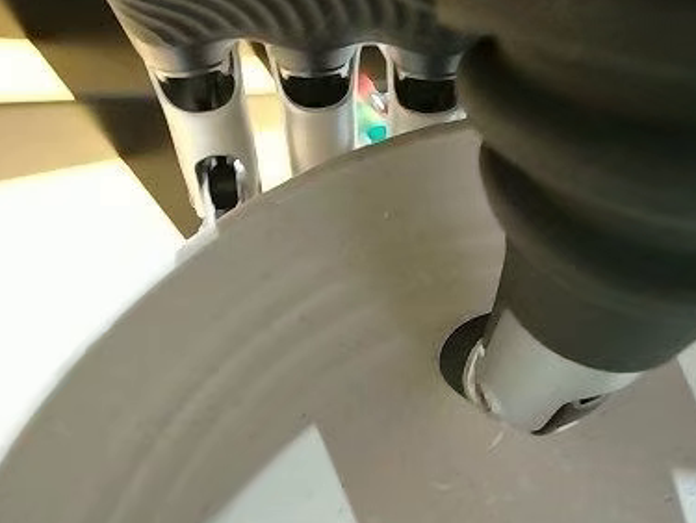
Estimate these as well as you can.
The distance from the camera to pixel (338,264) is 12.4 cm.
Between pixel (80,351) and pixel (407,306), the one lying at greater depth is pixel (407,306).
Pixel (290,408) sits 12.6 cm from the camera.
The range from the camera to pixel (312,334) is 12.6 cm.
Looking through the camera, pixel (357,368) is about 13.0 cm away.
